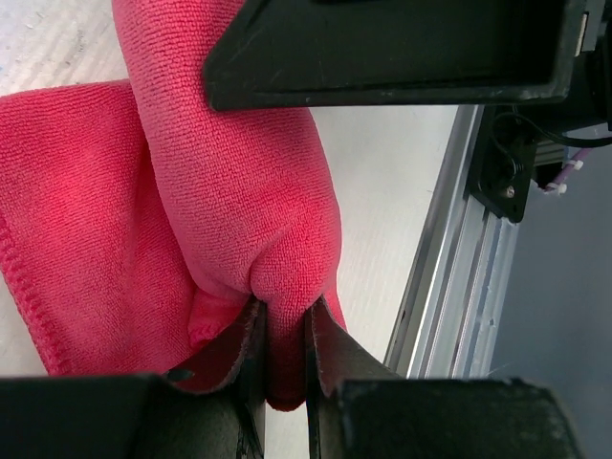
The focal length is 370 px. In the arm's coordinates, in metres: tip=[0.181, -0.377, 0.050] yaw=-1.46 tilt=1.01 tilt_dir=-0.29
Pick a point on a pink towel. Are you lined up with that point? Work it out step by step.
Pink towel: pixel (154, 209)
Spot straight below the gripper: (249, 285)
Error right in the image ~ -0.047 m
Error up in the image ~ 0.032 m
Image right, in the arm's axes = (cos(yaw), sin(yaw)) = (cos(-1.46), sin(-1.46)) = (0.111, -0.994)
Image up, in the arm's axes = (-sin(yaw), cos(yaw)) = (0.994, 0.111)
Move = error right * image right + error up * image up = -0.047 * (0.111, -0.994) + 0.032 * (0.994, 0.111) = (0.027, 0.050) m
New position = tip + move = (0.181, -0.377) + (0.027, 0.050) = (0.208, -0.327) m
Distance to move = sqrt(0.027**2 + 0.050**2) = 0.057 m
Lined up (within 0.02 m)? 0.057 >= 0.02, so no
